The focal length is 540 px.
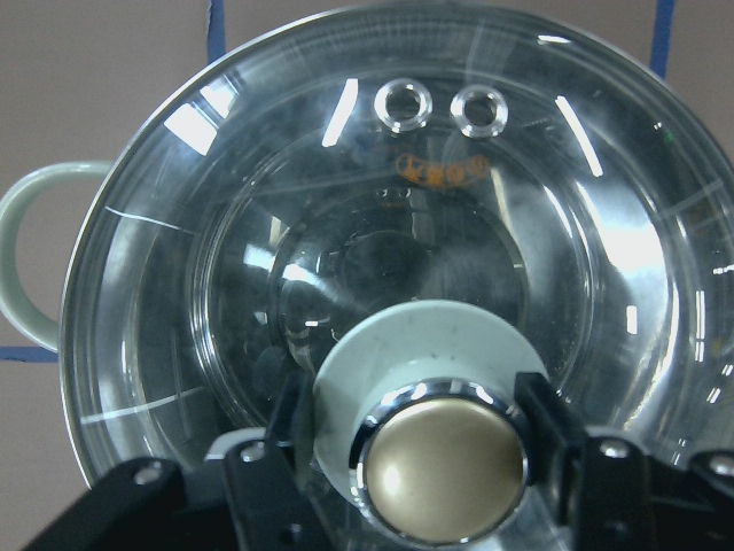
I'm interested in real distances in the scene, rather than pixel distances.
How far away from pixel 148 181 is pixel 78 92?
162mm

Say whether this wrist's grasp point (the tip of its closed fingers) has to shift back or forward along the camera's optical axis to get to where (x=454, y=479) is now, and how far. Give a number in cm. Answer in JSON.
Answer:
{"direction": "back", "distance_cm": 3.5}

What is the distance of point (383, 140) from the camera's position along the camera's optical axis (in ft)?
0.622

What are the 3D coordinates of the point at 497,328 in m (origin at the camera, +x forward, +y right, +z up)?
(0.145, 0.033, -0.015)

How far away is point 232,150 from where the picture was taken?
18.0 cm

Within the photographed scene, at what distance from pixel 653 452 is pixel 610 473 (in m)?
0.132

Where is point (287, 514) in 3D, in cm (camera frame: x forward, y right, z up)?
(8.3, -1.4, -3.7)

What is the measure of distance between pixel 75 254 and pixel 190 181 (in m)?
0.042

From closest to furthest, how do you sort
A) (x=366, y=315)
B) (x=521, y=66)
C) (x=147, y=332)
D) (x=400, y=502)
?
1. (x=400, y=502)
2. (x=521, y=66)
3. (x=147, y=332)
4. (x=366, y=315)

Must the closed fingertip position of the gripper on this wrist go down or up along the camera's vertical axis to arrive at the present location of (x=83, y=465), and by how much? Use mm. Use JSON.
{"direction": "down", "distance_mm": 24}

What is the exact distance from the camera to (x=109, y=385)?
0.180 metres

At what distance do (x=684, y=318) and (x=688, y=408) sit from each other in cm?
4.0

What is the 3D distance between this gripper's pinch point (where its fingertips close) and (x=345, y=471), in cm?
2.9

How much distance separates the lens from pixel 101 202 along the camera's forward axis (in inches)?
6.54

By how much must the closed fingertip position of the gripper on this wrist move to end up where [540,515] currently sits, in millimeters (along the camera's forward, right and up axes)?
(46, 52, -54)

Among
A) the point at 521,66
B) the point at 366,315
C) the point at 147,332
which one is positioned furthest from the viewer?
the point at 366,315

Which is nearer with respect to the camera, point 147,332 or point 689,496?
point 689,496

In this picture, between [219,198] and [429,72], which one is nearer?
[429,72]

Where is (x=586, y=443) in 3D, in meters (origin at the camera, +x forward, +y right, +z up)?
(0.112, 0.044, -0.035)

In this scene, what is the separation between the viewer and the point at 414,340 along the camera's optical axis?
14.1 centimetres

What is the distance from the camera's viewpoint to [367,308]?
21.9 centimetres

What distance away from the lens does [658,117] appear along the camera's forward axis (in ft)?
0.522

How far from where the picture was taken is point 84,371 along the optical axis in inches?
6.91

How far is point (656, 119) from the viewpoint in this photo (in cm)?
16.0

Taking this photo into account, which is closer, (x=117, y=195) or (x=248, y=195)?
(x=117, y=195)

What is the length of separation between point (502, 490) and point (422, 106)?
0.387ft

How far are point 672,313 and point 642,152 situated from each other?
0.196 ft
